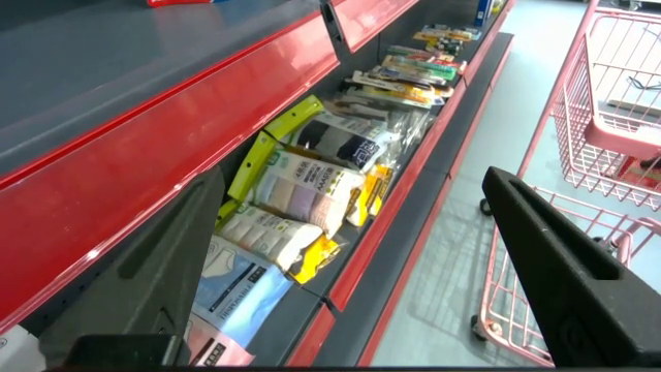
Input: The spot at pixel (255,54) from the spot at pixel (437,329), distance in cm? Leave out the unit.
Output: 101.3
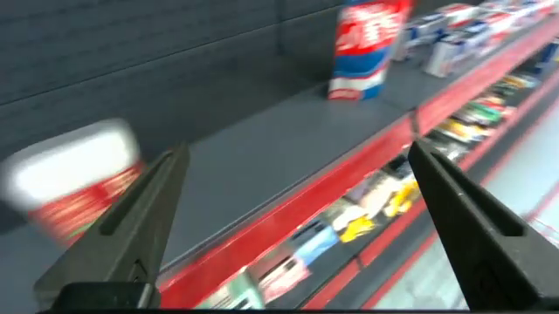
Input: The spot at pixel (268,140) from the spot at pixel (523,247), distance in cm? Leave out the unit.
Output: 32.0
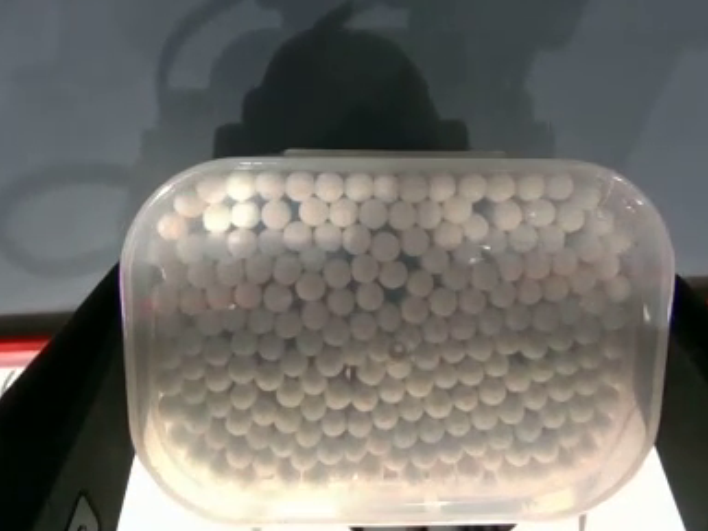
Input: The spot at pixel (528,6) from the spot at pixel (578,139), distance in cm? Leave out the unit.
Output: 4.2
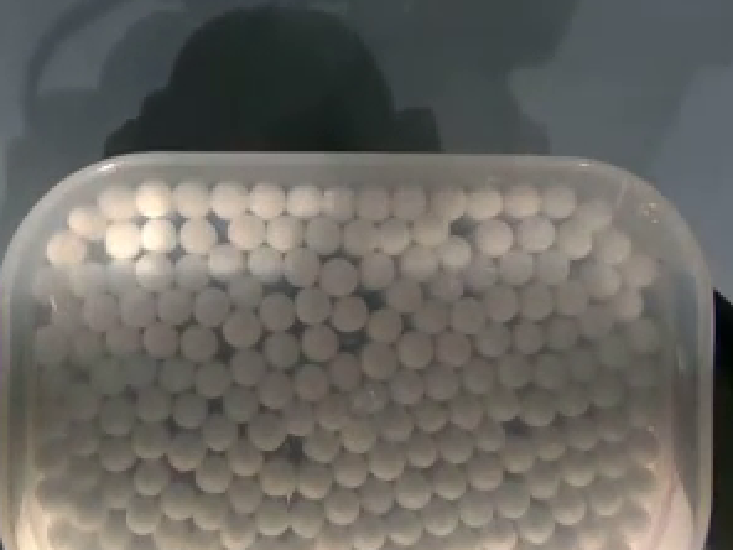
Input: The spot at pixel (647,90) from the spot at pixel (491,13), distance in cm? Leave out the unit.
Output: 4.2
